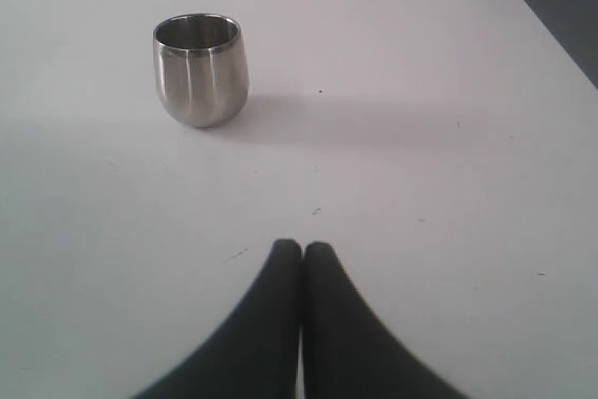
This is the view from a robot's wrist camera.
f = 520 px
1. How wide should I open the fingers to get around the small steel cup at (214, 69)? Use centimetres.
It's about 7.1 cm across.
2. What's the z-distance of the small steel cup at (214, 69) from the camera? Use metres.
Close to 0.396 m.
